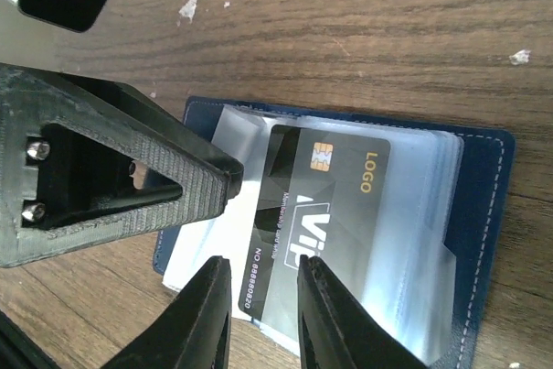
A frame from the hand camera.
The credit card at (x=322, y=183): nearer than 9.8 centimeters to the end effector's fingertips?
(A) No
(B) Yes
B

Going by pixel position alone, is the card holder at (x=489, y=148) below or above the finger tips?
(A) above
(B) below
A

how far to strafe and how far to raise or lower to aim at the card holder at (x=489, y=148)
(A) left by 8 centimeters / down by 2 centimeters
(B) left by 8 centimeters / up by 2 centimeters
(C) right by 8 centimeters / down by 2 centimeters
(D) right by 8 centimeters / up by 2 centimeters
D

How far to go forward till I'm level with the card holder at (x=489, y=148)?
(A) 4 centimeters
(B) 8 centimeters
A

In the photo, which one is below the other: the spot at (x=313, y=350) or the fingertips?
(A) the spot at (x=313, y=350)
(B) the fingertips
A

